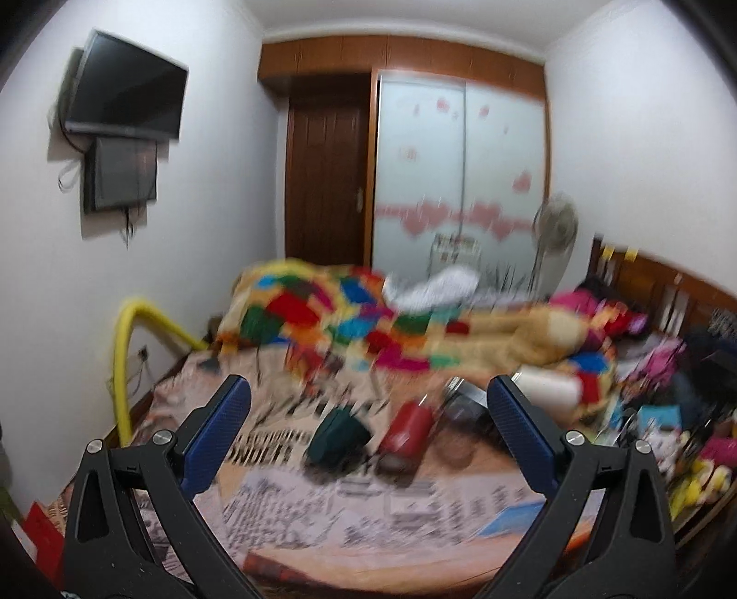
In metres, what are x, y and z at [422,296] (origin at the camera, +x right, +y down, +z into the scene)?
(0.215, -0.002, 1.124)

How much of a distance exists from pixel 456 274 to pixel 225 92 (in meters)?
1.92

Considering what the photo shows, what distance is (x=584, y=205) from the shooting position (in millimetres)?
1487

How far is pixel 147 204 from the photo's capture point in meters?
0.99

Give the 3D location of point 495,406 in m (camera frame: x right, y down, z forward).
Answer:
(0.055, 0.047, 0.107)

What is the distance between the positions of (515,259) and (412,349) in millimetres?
1815

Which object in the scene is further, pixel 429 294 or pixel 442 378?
pixel 429 294

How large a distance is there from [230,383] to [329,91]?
2953mm

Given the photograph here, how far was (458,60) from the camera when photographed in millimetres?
1633

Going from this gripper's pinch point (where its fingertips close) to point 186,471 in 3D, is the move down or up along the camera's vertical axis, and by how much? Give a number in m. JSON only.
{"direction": "down", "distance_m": 0.018}

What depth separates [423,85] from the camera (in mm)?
1780

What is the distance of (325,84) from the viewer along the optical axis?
6.654 feet

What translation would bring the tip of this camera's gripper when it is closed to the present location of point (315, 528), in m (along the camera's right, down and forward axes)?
(-0.065, 0.251, 0.127)

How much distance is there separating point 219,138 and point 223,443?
2.04 m

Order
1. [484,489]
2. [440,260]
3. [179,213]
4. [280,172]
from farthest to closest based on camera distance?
1. [280,172]
2. [440,260]
3. [179,213]
4. [484,489]

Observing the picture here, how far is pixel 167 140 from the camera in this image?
964 millimetres

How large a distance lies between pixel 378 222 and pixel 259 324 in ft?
5.25

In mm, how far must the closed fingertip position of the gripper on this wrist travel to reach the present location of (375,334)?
747

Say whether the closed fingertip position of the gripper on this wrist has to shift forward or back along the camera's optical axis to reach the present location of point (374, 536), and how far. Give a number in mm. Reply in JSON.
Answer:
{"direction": "forward", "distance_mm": 121}

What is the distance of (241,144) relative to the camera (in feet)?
6.01

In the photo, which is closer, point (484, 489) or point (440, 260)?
point (484, 489)

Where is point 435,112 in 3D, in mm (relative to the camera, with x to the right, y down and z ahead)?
(531, -1458, 1857)

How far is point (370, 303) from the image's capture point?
3.682ft

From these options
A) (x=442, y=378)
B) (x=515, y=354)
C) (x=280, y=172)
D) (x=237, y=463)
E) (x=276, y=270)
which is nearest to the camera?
(x=237, y=463)

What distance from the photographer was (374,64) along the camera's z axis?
170.5 centimetres

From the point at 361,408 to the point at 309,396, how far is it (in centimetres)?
16.7
